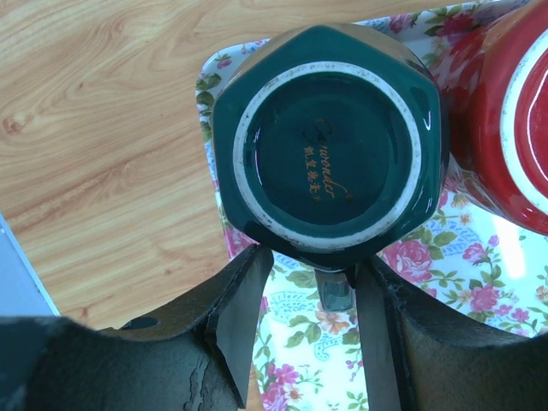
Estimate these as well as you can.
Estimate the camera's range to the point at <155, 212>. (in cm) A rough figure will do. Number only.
23
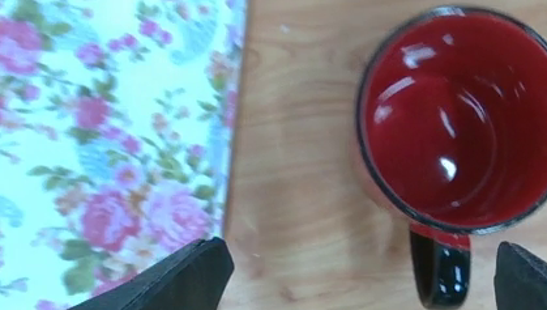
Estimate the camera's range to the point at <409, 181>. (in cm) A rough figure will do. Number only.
29
